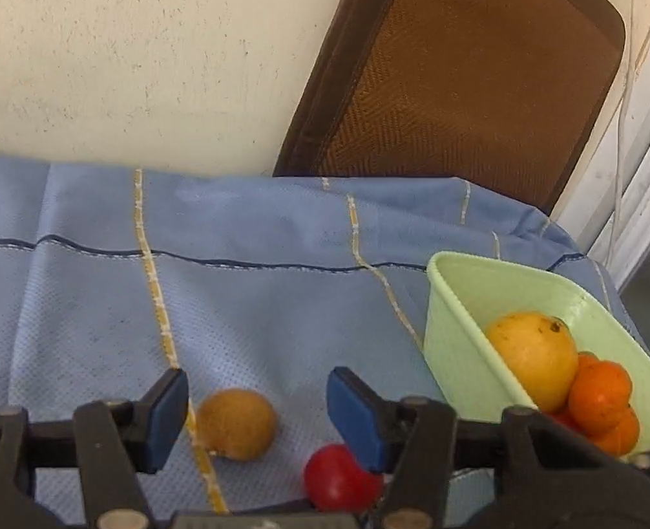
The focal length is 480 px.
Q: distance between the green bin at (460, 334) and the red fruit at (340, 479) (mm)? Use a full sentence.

The red fruit at (340, 479) lies at a distance from the green bin at (460, 334) of about 104 mm.

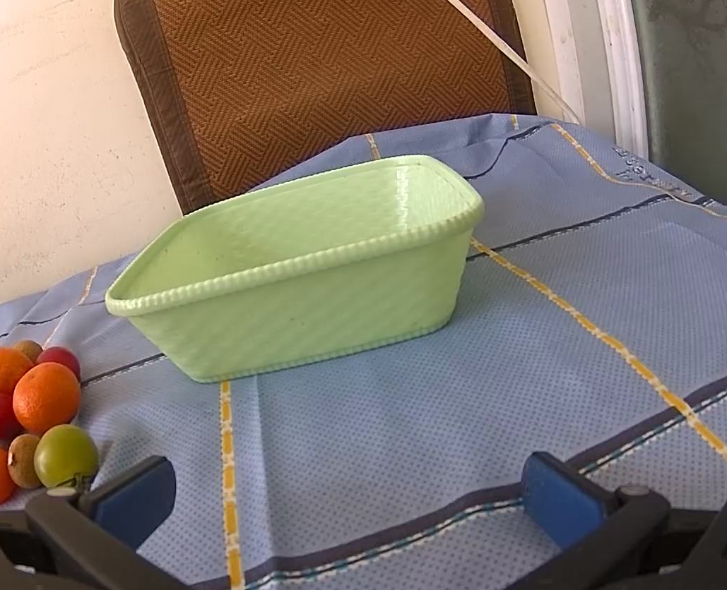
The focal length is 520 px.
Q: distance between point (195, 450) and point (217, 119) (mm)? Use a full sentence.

Point (217, 119) lies at a distance from point (195, 450) of about 364 mm.

